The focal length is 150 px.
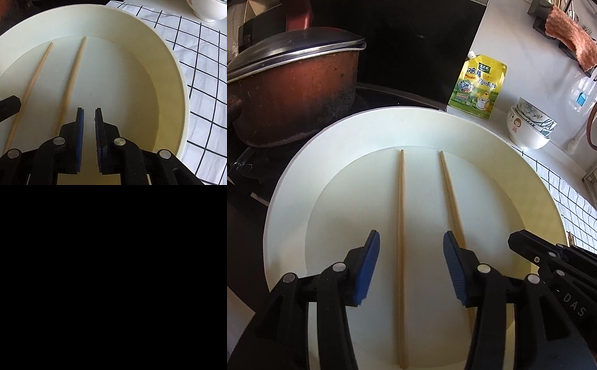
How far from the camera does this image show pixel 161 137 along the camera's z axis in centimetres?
13.4

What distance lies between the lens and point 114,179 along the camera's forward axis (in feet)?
0.415

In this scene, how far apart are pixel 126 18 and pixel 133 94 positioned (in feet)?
0.304

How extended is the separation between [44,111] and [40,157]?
0.118m

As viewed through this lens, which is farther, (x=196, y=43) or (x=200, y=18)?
(x=200, y=18)

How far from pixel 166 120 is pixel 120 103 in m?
0.057

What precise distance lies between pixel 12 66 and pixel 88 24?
156mm

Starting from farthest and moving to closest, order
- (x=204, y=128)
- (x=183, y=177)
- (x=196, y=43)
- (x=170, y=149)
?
(x=196, y=43) > (x=204, y=128) > (x=170, y=149) > (x=183, y=177)

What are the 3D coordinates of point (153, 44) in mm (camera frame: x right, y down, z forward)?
(45, -51, 149)

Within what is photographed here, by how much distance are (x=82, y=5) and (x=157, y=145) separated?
0.205m

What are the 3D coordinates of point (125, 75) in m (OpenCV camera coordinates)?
(0.015, -0.022, 0.185)

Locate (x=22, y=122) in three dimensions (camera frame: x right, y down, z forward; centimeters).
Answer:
(-11.6, 4.1, 16.0)

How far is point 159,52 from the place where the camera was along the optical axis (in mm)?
143

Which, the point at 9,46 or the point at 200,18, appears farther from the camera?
the point at 200,18

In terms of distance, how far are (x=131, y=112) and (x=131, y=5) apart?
0.841 ft

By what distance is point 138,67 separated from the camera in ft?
0.619

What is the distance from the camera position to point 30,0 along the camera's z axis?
17.16 inches

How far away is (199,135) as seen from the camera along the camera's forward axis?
162 mm

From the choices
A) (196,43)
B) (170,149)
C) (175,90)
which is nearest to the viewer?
(170,149)

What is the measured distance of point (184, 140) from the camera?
0.290ft

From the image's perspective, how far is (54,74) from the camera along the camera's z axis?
7.62 inches

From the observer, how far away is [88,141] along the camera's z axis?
148mm
